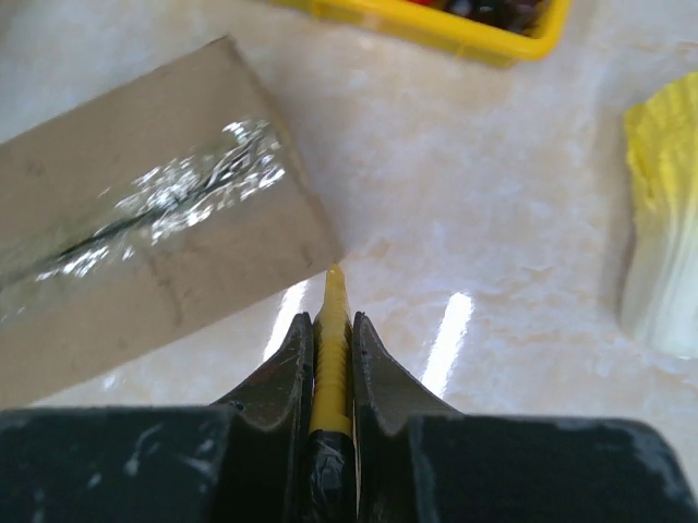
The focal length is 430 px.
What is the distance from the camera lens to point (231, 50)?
10.57 inches

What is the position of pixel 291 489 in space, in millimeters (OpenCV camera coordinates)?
(-9, 36, 68)

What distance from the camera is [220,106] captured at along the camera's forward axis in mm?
271

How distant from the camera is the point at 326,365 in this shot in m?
0.113

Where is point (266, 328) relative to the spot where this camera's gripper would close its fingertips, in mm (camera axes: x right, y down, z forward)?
(-70, 36, 232)

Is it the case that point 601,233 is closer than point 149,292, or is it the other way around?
point 149,292

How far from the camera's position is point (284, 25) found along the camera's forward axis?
37.2 cm

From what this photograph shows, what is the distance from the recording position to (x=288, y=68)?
1.225 ft

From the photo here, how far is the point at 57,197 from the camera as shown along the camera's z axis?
0.918ft

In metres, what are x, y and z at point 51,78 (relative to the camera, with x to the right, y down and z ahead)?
(-0.267, -0.168, 0.380)

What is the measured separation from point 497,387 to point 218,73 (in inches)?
13.08

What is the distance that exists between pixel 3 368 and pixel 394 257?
0.975 feet

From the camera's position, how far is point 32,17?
378 mm

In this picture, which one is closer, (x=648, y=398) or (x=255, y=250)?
(x=255, y=250)

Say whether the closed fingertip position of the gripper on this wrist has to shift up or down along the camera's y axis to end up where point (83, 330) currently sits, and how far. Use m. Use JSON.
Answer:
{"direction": "down", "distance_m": 0.024}

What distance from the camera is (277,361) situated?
0.332 feet

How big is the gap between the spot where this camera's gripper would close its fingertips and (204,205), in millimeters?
166

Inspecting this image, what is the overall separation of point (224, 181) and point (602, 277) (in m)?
0.323

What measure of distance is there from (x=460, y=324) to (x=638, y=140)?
0.655 feet

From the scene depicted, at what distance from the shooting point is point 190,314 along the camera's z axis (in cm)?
28.1

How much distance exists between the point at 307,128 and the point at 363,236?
108mm

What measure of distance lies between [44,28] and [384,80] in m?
0.308

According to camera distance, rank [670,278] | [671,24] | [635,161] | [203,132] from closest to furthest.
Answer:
[203,132] → [670,278] → [635,161] → [671,24]

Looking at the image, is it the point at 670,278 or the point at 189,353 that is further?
the point at 189,353

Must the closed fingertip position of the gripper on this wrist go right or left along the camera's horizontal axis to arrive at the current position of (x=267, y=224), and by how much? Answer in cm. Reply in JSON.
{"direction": "left", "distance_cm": 4.8}

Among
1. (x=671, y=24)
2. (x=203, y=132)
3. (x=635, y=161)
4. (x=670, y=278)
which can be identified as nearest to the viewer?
(x=203, y=132)

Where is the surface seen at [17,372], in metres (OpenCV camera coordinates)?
(-0.223, 0.072, 0.285)
